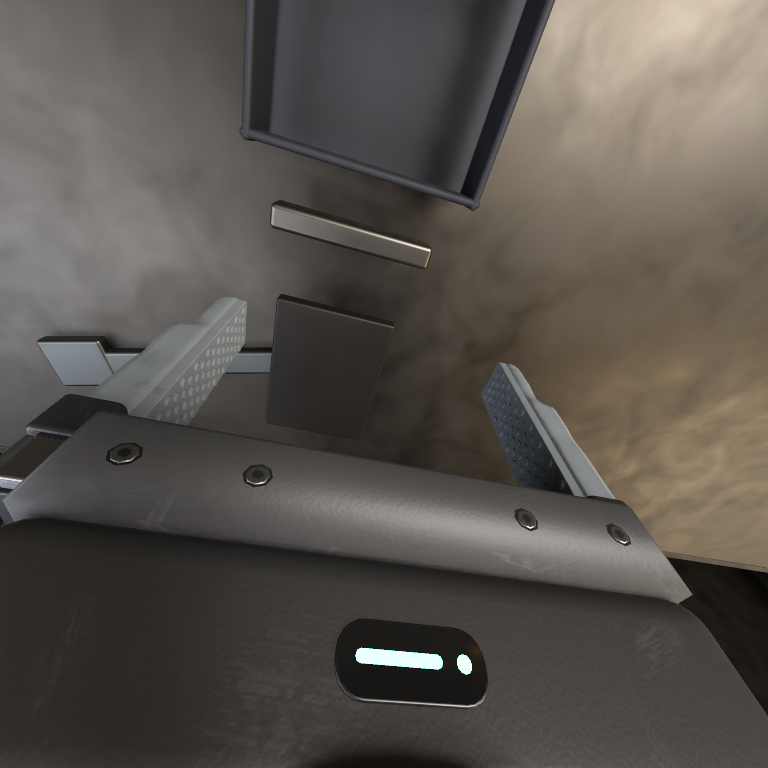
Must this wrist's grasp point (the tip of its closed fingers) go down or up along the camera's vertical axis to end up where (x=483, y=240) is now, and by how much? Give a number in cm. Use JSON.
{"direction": "up", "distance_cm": 8.6}

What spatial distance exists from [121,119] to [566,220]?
0.927 ft

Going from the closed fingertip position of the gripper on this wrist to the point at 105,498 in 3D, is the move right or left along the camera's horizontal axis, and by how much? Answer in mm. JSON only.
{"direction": "left", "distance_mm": 35}

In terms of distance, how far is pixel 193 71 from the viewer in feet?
0.614

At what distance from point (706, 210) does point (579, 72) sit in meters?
0.129

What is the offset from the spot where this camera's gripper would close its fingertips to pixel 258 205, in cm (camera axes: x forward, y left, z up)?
(7.2, 7.9, 10.3)

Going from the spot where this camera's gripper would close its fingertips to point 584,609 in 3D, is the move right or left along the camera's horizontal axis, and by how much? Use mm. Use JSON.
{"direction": "right", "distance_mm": 35}

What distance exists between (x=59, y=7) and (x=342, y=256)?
0.599 feet

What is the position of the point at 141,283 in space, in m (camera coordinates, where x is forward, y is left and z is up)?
(0.252, 0.180, 0.074)

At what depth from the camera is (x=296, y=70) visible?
0.181 meters

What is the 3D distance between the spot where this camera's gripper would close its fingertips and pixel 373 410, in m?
0.175

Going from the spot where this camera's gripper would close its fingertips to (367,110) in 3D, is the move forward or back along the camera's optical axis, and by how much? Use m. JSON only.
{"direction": "forward", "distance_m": 0.038}

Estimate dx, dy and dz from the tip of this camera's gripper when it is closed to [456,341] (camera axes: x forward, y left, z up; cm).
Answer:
(13.0, -6.4, 2.1)

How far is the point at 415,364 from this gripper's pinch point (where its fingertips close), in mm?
146

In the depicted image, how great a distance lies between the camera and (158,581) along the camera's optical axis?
0.041 m

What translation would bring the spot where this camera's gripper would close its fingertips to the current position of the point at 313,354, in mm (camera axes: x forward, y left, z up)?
(90, 46, 7)

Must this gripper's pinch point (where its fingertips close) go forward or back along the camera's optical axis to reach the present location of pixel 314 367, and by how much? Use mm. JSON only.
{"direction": "forward", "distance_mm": 96}

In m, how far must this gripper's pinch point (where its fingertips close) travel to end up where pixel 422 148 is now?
0.136

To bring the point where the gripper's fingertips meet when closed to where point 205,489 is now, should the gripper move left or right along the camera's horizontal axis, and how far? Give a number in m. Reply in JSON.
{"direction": "left", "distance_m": 0.024}

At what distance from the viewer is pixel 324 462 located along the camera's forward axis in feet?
0.209
